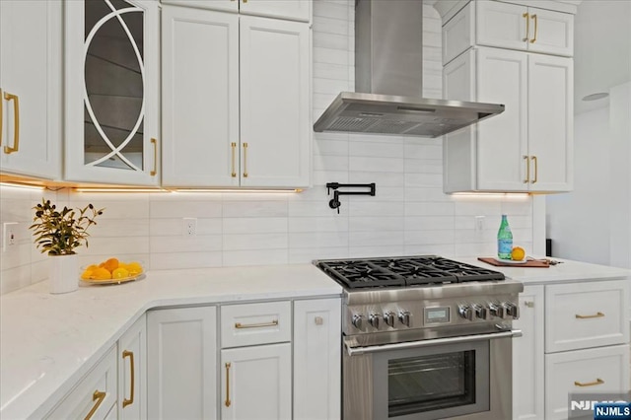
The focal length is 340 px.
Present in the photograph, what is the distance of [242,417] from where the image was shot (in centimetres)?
150

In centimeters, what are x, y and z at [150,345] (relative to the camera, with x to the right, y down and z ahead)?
(-69, 57, 141)

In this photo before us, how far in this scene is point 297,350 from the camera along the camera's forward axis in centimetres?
155

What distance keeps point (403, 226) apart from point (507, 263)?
69 centimetres

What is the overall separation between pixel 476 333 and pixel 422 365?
32cm

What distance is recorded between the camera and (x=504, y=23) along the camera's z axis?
222cm

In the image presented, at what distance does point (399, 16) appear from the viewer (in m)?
2.09

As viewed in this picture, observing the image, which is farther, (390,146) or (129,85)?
(390,146)

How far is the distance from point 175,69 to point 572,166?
8.58 ft

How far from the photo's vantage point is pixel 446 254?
247cm

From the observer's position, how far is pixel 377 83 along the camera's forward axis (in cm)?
205

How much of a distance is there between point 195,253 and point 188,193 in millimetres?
372

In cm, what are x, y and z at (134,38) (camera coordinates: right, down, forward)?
(-86, -82, 161)

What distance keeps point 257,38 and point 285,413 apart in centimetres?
188

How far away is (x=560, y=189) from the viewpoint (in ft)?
7.63

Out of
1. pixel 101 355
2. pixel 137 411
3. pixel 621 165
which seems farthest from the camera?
pixel 621 165

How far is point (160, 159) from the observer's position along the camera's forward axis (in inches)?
68.2

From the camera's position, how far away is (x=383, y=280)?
166 centimetres

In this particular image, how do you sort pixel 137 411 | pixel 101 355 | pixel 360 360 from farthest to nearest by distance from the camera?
1. pixel 360 360
2. pixel 137 411
3. pixel 101 355

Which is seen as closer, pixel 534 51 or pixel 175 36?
pixel 175 36

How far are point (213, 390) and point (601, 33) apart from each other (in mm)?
4159

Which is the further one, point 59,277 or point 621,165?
point 621,165

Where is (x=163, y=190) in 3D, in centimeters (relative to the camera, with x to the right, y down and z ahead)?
(-89, -11, 197)
